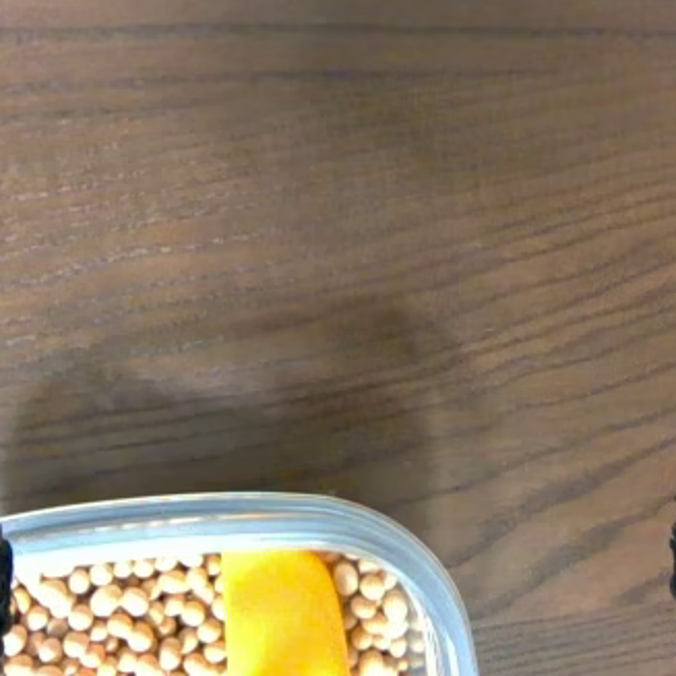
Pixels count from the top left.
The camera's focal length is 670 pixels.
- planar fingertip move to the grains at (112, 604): 5.4 cm left, 7.2 cm down
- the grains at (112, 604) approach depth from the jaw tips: 5.2 cm
